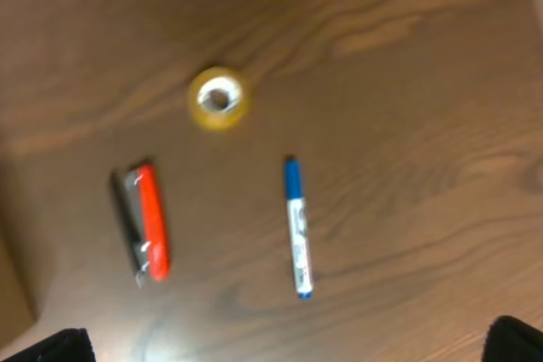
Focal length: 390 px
(1) Which side, left or right, should the arm veer to avoid clipping the red box cutter at pixel (138,199)?
Solution: right
(2) In the camera's view, which way, right or left, should the tape roll at pixel (218,96) be pushed to move it away from the gripper?
Solution: left
